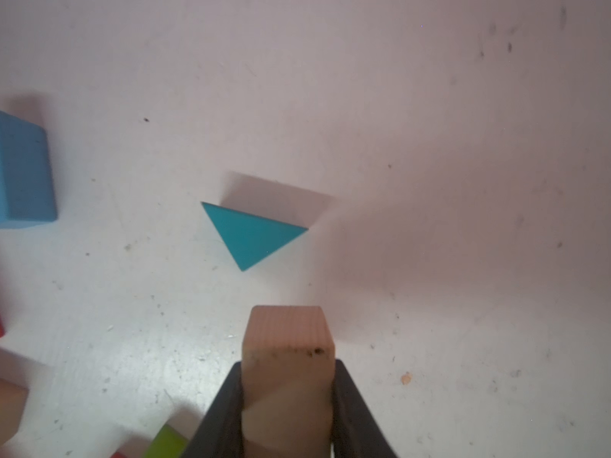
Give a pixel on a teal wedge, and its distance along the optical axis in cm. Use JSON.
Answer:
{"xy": [251, 233], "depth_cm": 12.8}

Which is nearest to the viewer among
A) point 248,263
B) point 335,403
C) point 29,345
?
point 335,403

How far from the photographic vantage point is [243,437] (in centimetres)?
8.0

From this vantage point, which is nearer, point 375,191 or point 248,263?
point 248,263

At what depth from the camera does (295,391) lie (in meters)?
0.079

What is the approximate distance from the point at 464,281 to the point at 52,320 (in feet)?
0.850

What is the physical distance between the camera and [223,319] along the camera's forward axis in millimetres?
159

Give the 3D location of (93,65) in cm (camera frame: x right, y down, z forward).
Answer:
(-13.6, -9.8, 15.6)

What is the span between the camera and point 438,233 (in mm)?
162

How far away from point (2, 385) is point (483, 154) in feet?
1.069

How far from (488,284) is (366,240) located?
3.16 inches

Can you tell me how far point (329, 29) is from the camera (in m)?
0.162

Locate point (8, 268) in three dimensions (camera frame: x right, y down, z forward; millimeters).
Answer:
(-190, 23, 154)

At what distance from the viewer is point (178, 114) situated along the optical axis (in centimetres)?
15.7

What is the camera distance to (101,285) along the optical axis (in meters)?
0.155

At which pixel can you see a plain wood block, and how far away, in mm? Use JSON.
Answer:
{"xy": [287, 341], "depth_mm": 80}

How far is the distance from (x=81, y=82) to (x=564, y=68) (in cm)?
30.4

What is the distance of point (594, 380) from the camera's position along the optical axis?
168 mm

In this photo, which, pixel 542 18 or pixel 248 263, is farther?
pixel 542 18
